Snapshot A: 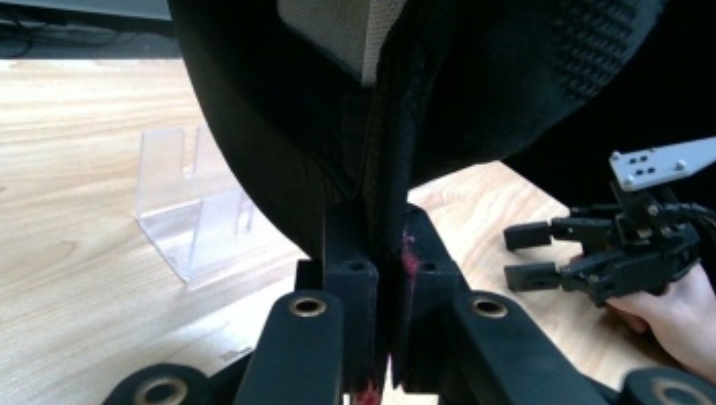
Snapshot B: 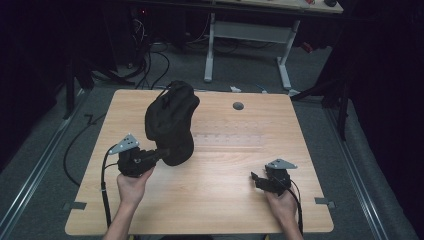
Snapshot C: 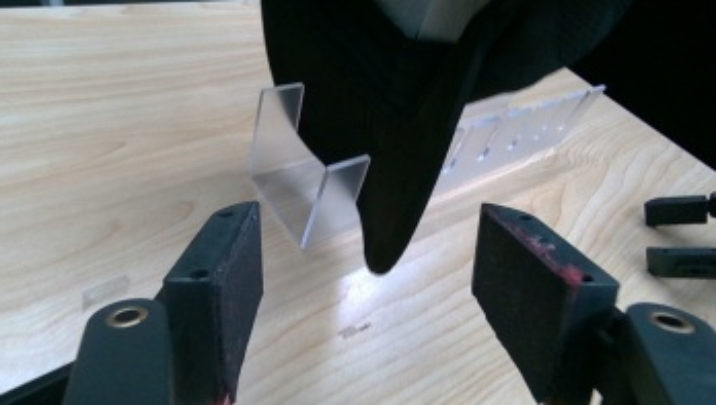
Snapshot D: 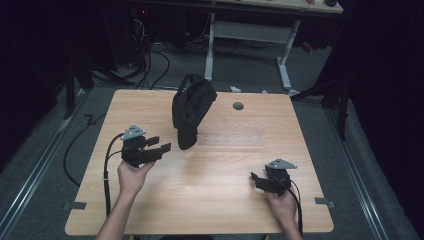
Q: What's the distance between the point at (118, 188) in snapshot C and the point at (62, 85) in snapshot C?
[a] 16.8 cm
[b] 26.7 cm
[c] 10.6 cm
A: c
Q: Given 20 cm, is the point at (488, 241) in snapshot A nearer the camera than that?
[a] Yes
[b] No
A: b
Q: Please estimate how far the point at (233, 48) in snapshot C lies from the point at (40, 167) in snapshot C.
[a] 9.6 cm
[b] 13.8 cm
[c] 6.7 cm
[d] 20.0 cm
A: d
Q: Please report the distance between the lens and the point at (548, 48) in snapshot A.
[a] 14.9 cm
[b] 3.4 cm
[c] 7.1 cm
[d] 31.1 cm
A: c
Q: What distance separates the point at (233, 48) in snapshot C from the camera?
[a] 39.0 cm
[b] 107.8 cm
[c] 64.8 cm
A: a
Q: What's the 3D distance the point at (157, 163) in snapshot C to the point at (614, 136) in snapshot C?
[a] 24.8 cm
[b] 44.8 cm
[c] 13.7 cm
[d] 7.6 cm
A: b
